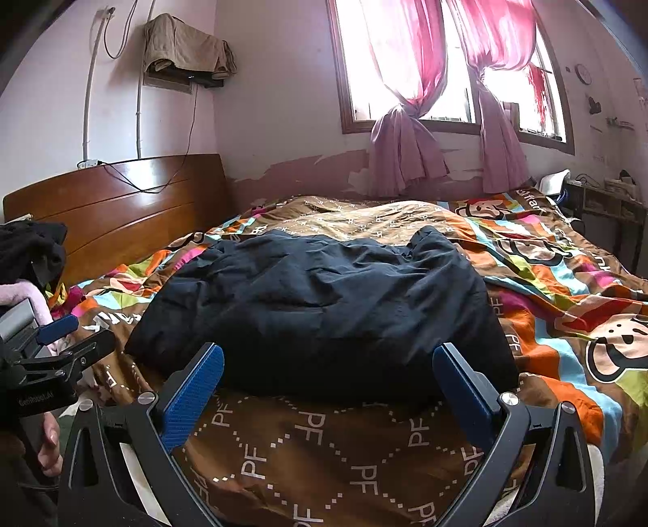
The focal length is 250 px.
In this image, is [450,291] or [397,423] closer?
[397,423]

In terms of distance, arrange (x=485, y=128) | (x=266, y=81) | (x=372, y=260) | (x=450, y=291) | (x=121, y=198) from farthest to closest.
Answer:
(x=266, y=81)
(x=485, y=128)
(x=121, y=198)
(x=372, y=260)
(x=450, y=291)

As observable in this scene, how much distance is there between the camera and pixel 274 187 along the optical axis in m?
1.618

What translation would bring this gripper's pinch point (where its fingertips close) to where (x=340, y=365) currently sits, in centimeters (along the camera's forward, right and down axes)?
(10.1, 1.4, 4.9)

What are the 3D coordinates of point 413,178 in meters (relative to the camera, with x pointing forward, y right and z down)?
(1.316, 0.509, -0.561)

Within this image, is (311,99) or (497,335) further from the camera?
(311,99)

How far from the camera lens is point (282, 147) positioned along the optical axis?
58.84 inches

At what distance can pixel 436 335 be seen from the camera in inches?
9.31

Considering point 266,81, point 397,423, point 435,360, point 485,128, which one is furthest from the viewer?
point 266,81

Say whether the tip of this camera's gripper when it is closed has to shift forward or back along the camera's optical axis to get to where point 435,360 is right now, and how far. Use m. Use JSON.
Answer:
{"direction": "back", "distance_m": 0.023}

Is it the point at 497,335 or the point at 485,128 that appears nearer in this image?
the point at 497,335

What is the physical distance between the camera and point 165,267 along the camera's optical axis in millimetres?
711

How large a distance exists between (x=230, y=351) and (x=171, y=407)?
0.660 feet

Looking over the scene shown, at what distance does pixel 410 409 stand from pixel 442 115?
1.690 m

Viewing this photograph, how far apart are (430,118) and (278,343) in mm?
1617

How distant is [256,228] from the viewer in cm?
108.2

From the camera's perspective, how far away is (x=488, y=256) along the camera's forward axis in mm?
493

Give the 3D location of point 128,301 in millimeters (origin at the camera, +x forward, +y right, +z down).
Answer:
(471, -480, 64)

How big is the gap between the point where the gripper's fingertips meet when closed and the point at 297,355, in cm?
12.0

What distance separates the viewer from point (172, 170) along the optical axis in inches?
42.52

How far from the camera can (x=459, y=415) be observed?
0.253 ft

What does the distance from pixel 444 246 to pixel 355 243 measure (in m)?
0.146

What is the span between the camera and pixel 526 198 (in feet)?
3.438

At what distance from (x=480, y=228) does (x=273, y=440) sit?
83.2 centimetres

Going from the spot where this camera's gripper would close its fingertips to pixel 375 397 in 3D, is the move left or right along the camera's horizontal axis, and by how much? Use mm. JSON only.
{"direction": "right", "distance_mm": 48}

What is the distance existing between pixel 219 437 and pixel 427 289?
11.08 inches

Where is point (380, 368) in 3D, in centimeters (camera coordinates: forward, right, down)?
(22.4, 5.2, 8.8)
